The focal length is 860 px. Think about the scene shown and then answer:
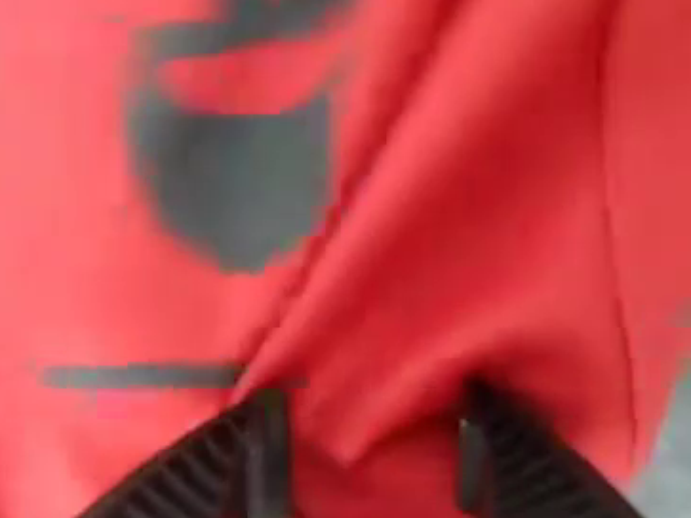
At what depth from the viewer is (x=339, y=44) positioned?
0.124 m

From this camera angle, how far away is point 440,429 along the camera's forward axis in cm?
13.2

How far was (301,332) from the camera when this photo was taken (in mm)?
129

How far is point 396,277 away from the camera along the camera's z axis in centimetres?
12.8

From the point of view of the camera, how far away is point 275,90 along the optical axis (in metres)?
0.127

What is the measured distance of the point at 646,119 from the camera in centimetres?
12.0

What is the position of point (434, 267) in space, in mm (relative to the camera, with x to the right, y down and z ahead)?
(13, 1, 127)

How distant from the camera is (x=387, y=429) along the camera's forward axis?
0.428 ft

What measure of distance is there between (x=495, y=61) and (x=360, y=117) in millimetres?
21

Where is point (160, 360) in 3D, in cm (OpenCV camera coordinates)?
(-3.0, 1.6, 13.9)

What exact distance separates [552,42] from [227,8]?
0.047 m

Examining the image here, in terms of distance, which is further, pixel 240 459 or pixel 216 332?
pixel 216 332

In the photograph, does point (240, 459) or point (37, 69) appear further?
point (37, 69)

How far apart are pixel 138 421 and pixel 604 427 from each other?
7.4 centimetres

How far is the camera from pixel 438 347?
127 mm

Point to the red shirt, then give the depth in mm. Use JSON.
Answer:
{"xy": [493, 134], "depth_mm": 121}

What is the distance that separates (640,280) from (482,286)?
0.023 metres
